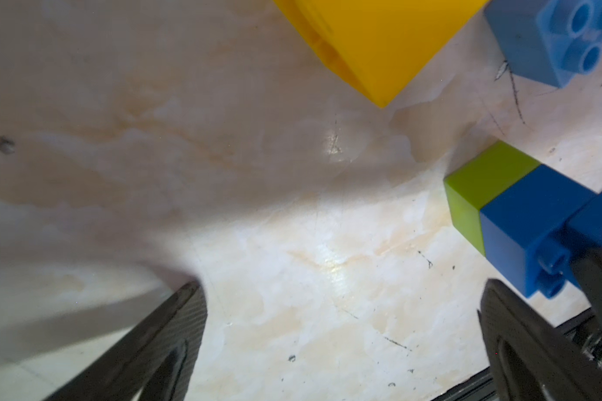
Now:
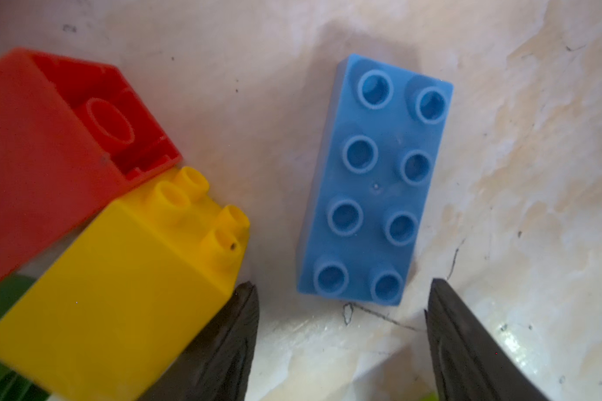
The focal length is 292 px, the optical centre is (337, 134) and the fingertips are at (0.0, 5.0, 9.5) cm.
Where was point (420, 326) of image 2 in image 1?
[527, 119]
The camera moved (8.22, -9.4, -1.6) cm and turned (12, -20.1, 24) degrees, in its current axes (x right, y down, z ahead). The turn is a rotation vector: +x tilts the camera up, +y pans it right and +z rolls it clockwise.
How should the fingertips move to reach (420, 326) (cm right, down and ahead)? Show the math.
Same point in image 1: (527, 119)
Lens distortion: small
Corrected for the turn = (527, 119) rotated by (-12, 20.1, -24) degrees = (694, 56)
Parallax in x = 694 - 420 = 274 px
Pixels from centre = 694 - 337 = 357 px
Depth = (focal length * move right - pixels from centre * move ahead) / parallax = (292 * 8.22 - 357 * (-1.6)) / 274 = (2400.24 - (-571.2)) / 274 = 2971.44 / 274 = 10.8 cm
Right of the camera ~ 3.1 cm
Down from the camera ~ 6.6 cm
Offset = (right, down, depth) - fingertips = (3.1, 6.6, 10.8) - (0.0, 5.0, 9.5) = (3.1, 1.6, 1.3) cm
Would closing now pinch that exact spot? no
